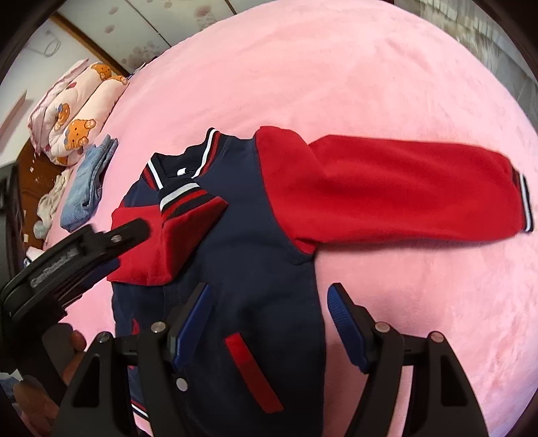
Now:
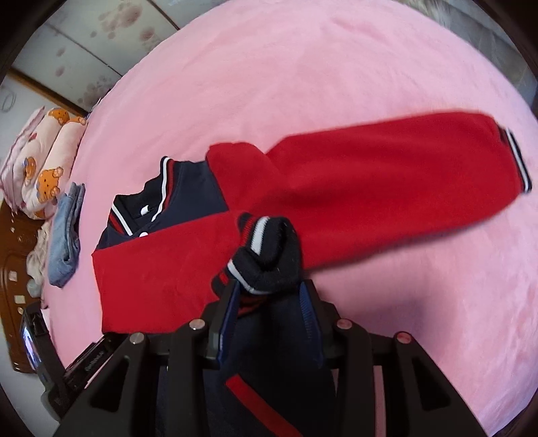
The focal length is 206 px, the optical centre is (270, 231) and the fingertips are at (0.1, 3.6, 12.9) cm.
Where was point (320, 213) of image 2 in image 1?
[344, 203]
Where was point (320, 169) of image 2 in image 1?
[352, 167]
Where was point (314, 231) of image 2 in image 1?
[336, 217]
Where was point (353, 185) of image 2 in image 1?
[376, 186]
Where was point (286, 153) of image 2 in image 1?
[326, 148]
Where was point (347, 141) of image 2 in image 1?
[378, 150]
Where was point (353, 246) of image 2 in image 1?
[366, 237]
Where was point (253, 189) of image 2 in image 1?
[292, 170]
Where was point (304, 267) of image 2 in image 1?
[321, 247]
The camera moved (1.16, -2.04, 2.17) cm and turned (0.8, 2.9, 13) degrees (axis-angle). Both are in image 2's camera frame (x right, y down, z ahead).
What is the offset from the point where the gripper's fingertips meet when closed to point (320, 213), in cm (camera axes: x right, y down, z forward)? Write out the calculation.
Match in image 1: (344, 203)
Lens distortion: too large to triangulate
Depth ~ 13.9 cm
Right of the camera = (x - centre x) * depth / focal length = (320 - 270) * 13.9 / 206 = 3.4 cm
Down from the camera = (y - centre y) * depth / focal length = (213 - 231) * 13.9 / 206 = -1.2 cm
From the fingertips = (right, down, depth) - fingertips = (3.4, -1.2, 13.9) - (0.1, 3.6, 12.9) = (3.3, -4.8, 1.0) cm
Would the fingertips close on that exact spot? no
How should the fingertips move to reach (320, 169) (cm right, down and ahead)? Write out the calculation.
Match in image 1: (352, 167)
Lens distortion: too large to triangulate
Depth ~ 13.7 cm
Right of the camera ~ 3.5 cm
Down from the camera ~ -4.3 cm
From the fingertips = (right, down, depth) - fingertips = (3.5, -4.3, 13.7) - (0.1, 3.6, 12.9) = (3.4, -7.9, 0.8) cm
Would the fingertips close on that exact spot? no
